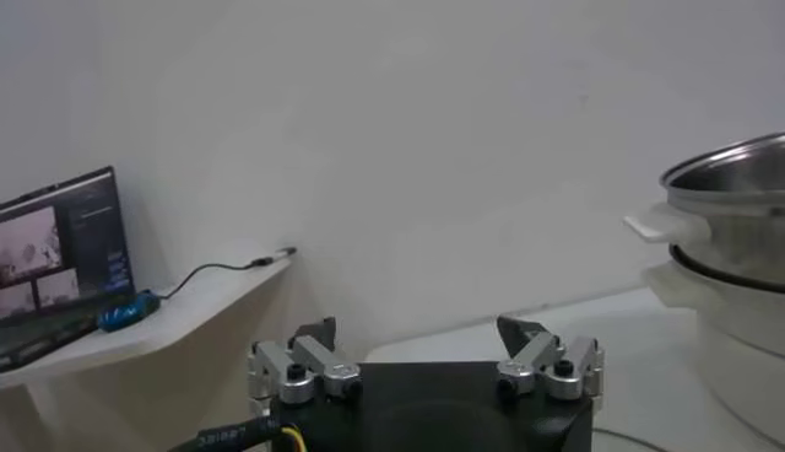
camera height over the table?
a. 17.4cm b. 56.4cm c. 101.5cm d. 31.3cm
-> d
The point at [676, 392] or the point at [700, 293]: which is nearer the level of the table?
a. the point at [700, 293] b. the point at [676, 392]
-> b
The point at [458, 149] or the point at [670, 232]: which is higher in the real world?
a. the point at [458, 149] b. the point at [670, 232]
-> a
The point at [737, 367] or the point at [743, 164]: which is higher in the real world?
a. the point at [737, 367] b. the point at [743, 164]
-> b
